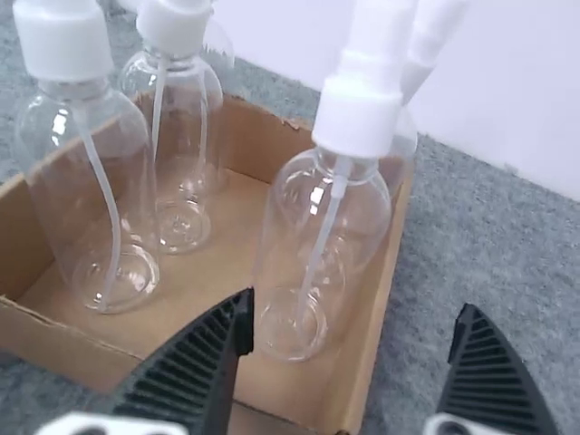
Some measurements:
Input: what depth is pixel (x=429, y=275) at
Use cm. Leave out the unit.
Output: 24.0
Input: What's the 3D distance pixel (x=49, y=90) to pixel (x=429, y=275), in cm? Leave out the unit.
Output: 20.4
Input: Measure how far pixel (x=368, y=42) and pixel (x=355, y=399) are from each other. Use cm. Leave out the unit.
Output: 10.2
Input: From the camera, how far is pixel (x=169, y=289), in cm? Leave out the unit.
Output: 20.2
Input: quick check: pixel (x=355, y=399) or pixel (x=368, y=42) closer to cam?
Output: pixel (x=368, y=42)
